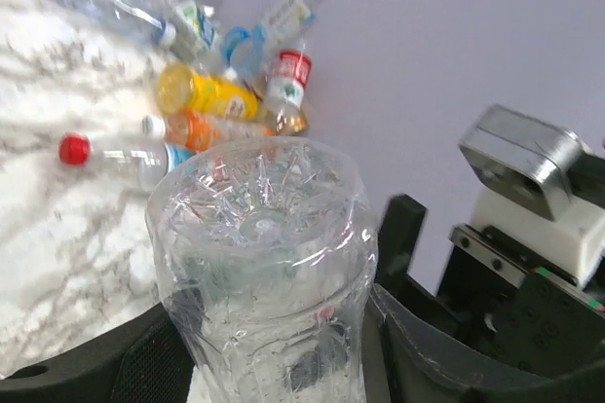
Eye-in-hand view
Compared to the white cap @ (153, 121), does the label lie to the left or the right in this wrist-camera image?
right
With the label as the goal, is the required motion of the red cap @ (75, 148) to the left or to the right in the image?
right
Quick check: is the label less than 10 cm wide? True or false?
true
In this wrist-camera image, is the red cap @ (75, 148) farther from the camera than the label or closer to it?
closer
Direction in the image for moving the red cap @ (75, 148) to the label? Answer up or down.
up
